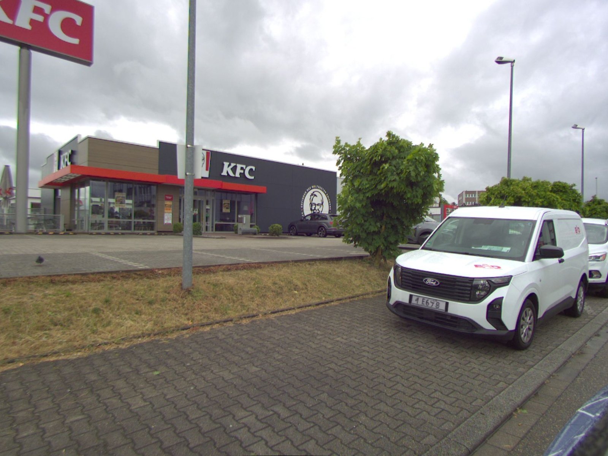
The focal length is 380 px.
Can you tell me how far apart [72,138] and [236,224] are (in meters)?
11.6

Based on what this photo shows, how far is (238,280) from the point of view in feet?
21.2

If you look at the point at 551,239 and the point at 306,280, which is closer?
the point at 551,239

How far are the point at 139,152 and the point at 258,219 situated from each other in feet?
32.4

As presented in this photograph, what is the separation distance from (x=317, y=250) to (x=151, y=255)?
5142 millimetres

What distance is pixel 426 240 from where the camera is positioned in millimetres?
5981

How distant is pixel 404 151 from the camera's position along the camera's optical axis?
26.9ft

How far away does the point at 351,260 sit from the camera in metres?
9.19

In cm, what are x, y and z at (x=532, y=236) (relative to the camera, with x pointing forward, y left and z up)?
(523, -308, -12)

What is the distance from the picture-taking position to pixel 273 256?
938 centimetres

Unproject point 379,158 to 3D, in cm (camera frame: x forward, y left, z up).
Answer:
(807, -159, 142)

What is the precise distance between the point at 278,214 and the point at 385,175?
22.7 metres

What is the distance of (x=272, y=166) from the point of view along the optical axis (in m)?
29.8

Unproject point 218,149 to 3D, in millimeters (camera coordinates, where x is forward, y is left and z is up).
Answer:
(26296, 6054, 5285)

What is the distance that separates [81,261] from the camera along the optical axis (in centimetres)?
727

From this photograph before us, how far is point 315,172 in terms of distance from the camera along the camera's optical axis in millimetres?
33203

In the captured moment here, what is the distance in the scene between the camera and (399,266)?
17.4 feet

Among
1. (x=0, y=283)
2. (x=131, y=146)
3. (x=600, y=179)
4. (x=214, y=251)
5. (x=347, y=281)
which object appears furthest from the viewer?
(x=600, y=179)

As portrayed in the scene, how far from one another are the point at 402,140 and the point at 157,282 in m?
5.97

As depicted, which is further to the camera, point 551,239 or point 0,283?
point 551,239

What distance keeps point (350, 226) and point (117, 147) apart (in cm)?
1826

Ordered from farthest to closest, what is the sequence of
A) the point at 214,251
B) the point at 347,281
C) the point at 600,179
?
the point at 600,179
the point at 214,251
the point at 347,281

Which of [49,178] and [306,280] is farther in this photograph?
[49,178]
